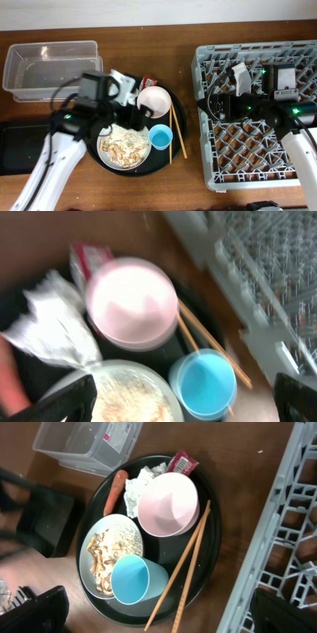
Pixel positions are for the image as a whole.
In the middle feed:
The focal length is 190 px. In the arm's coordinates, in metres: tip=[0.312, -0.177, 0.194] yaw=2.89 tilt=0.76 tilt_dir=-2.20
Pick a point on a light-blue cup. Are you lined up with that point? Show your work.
Light-blue cup: at (202, 383)
Going straight down, the gripper lands at: (140, 369)
Gap right in the picture ≈ 0.083 m
Gap up in the picture ≈ -0.018 m
Picture right, in the arm's axes = (cos(yaw), sin(yaw)) = (cos(2.89), sin(2.89)) = (-0.969, 0.249)
Picture up, in the arm's axes = (-sin(yaw), cos(yaw)) = (-0.249, -0.969)
Move = gap right × picture right + gap up × picture up = 0.083 × (-0.969, 0.249) + (-0.018) × (-0.249, -0.969) = (-0.076, 0.038) m
New position = tip + move = (0.312, -0.177) + (-0.076, 0.038) = (0.236, -0.139) m
Length of the move = √((-0.076)² + 0.038²) = 0.085 m
Lined up (within 0.02 m)? 0.085 ≥ 0.02, so no
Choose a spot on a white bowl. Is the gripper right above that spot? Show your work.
White bowl: at (132, 302)
Going straight down, the gripper lands at: (140, 369)
Gap right in the picture ≈ -0.018 m
Gap up in the picture ≈ 0.104 m
Picture right, in the arm's axes = (cos(yaw), sin(yaw)) = (cos(2.89), sin(2.89)) = (-0.969, 0.249)
Picture up, in the arm's axes = (-sin(yaw), cos(yaw)) = (-0.249, -0.969)
Move = gap right × picture right + gap up × picture up = -0.018 × (-0.969, 0.249) + 0.104 × (-0.249, -0.969) = (-0.008, -0.105) m
New position = tip + move = (0.312, -0.177) + (-0.008, -0.105) = (0.304, -0.282) m
Length of the move = √((-0.008)² + (-0.105)²) = 0.105 m
Lined up (within 0.02 m)? 0.105 ≥ 0.02, so no
